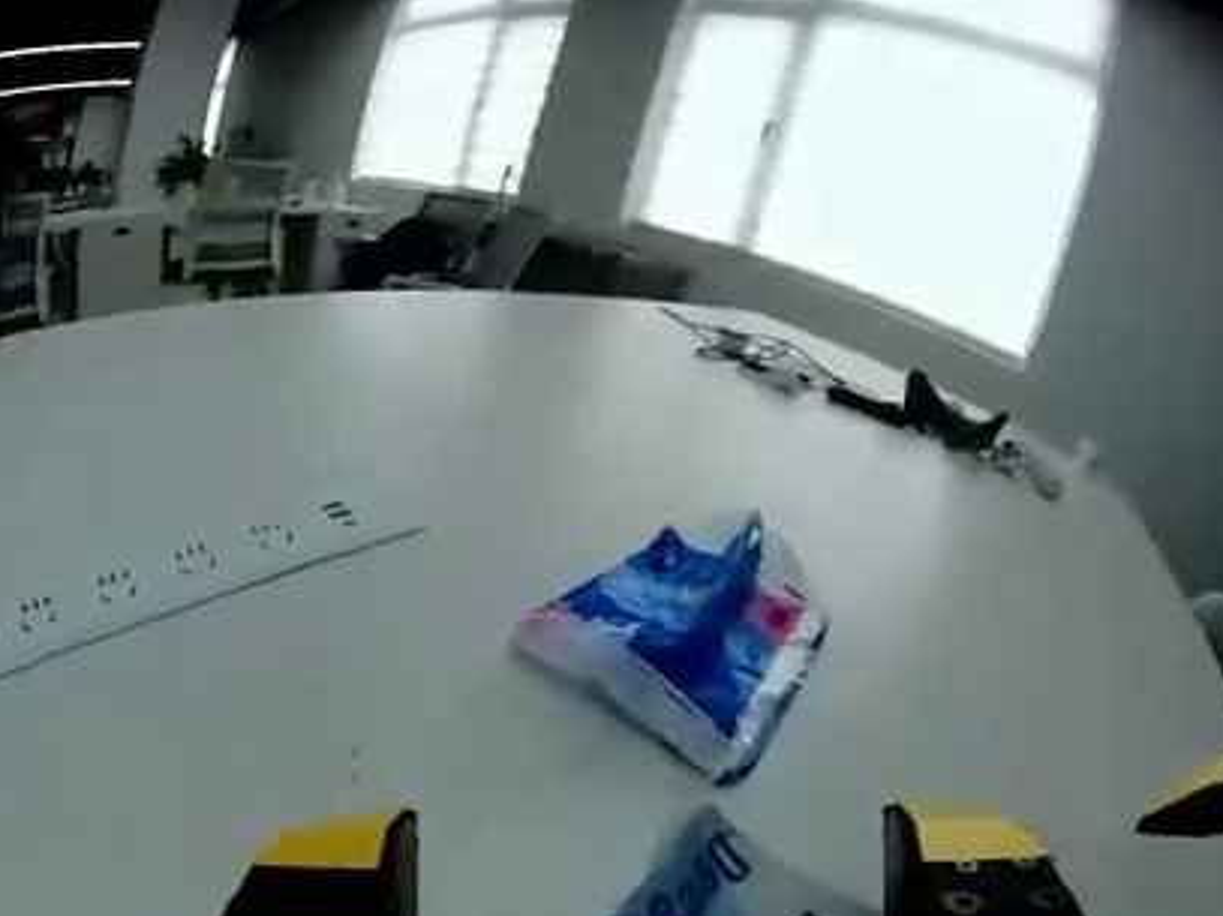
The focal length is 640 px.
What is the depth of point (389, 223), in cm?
280.6
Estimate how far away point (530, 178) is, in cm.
268.0
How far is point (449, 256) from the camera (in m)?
2.157
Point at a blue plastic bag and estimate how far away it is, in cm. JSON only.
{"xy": [692, 638], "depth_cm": 25.6}
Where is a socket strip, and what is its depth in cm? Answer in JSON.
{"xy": [289, 539], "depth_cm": 27.7}
